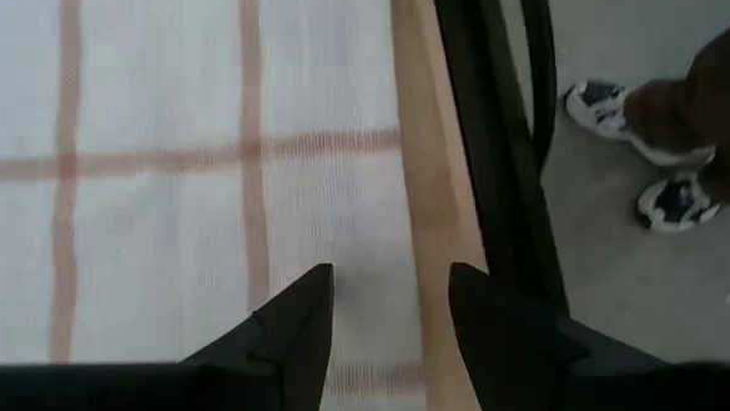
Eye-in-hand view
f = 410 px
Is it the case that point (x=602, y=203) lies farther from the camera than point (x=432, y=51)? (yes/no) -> Yes.
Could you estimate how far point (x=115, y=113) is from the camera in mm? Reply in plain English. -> Looks like 128 mm.
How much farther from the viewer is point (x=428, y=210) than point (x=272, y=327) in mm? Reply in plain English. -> That's about 57 mm.
